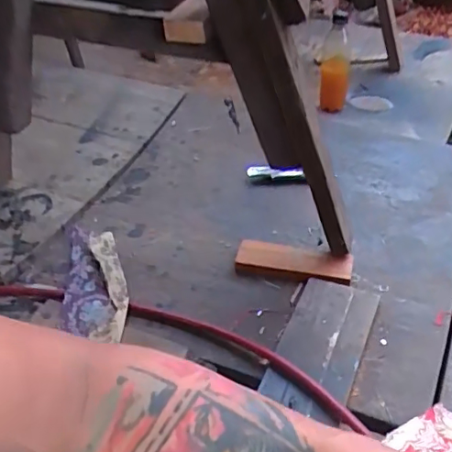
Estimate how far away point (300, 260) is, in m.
0.798
